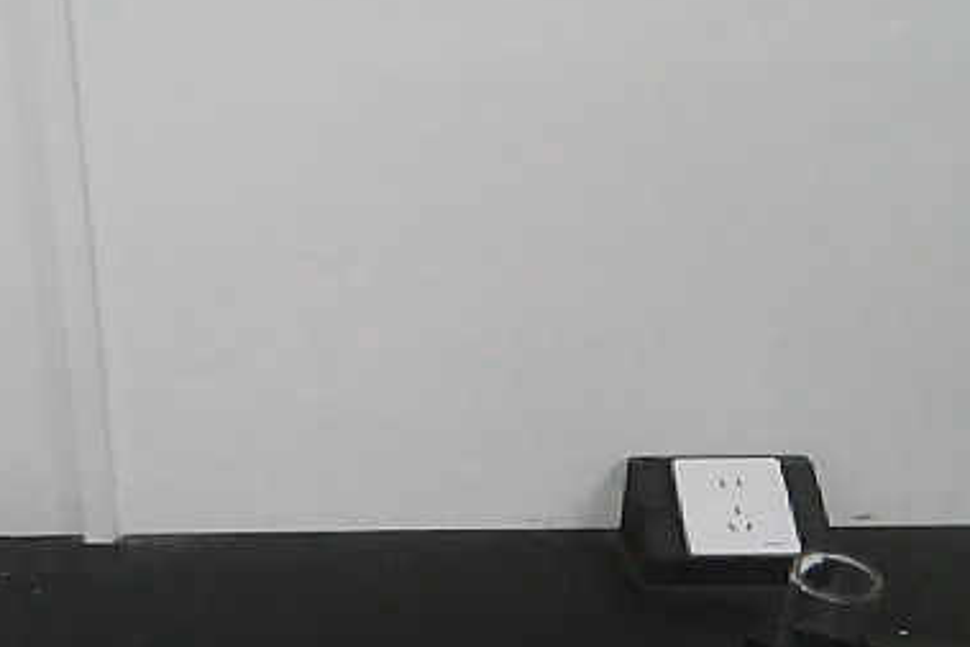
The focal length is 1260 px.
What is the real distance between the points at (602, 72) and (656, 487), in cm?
32.1
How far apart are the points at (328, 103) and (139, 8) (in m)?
0.147
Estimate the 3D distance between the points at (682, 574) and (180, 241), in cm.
46.0
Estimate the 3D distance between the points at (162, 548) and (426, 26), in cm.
45.4
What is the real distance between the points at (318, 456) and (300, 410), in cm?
4.3
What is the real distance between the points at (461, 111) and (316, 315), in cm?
18.8
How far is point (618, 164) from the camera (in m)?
0.928
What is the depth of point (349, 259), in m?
0.957
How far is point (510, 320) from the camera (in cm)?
98.0
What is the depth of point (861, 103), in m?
0.919
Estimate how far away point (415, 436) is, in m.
1.019
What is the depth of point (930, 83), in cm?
91.6
